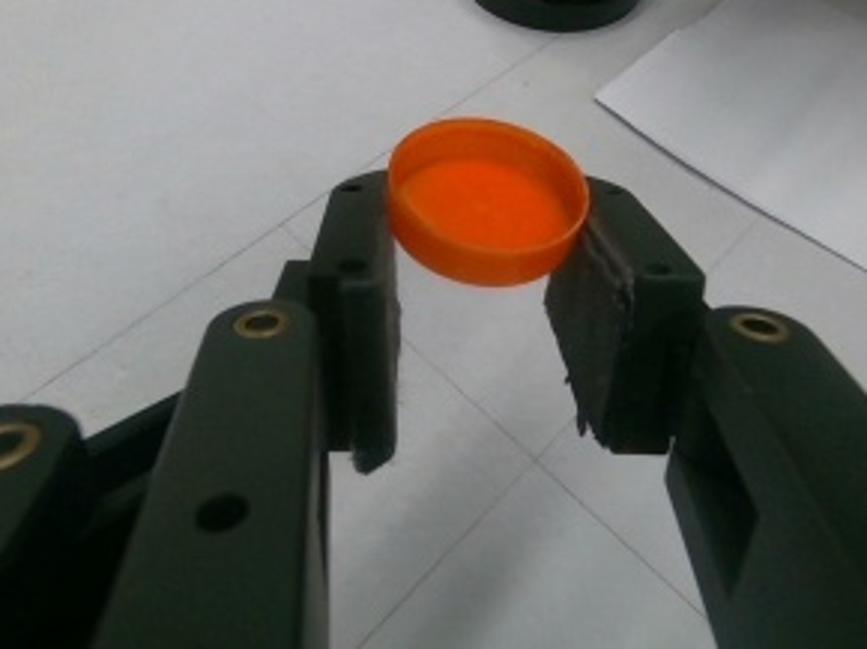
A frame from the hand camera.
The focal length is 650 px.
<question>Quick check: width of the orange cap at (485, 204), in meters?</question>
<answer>Approximately 0.031 meters.</answer>
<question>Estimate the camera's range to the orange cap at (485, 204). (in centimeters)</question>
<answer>The depth is 10.6 centimeters.</answer>
